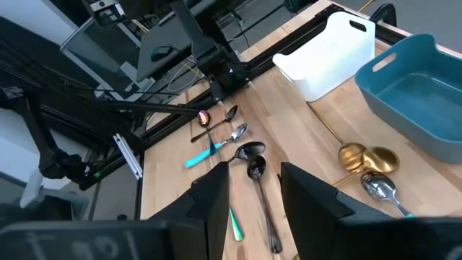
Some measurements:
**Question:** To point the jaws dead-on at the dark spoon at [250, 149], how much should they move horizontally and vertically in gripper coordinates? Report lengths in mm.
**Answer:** right: 23 millimeters; down: 175 millimeters

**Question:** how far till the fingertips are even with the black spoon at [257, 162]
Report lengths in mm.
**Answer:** 348 millimeters

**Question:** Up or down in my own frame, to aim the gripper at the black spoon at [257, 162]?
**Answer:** down

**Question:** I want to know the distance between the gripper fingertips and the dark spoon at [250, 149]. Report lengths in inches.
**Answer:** 16.9 inches

